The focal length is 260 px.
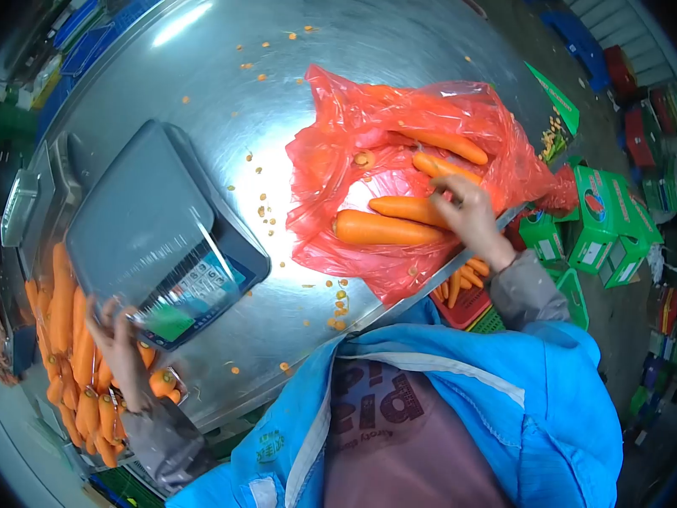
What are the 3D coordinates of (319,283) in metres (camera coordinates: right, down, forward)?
(-0.034, 0.052, 0.463)

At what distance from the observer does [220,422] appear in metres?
0.44

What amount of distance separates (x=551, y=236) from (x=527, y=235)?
10.9 cm

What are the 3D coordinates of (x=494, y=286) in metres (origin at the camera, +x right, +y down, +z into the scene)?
(0.199, 0.040, 0.286)

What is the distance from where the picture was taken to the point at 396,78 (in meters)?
0.43

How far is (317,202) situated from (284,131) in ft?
0.68

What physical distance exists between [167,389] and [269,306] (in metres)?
0.31

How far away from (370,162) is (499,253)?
0.868 ft

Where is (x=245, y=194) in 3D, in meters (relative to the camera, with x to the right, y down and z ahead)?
(-0.169, -0.109, 0.445)

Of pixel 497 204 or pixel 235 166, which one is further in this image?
pixel 235 166

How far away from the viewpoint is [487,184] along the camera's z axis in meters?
0.39

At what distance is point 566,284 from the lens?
752mm

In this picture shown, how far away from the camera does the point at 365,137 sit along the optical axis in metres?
0.44

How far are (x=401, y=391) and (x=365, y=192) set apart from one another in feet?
1.09

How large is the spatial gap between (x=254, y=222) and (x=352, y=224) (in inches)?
7.05

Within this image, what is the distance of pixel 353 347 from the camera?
12.33 inches

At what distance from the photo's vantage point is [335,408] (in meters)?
0.22

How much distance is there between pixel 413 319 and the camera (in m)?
0.53

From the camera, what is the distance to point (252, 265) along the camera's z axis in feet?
1.35
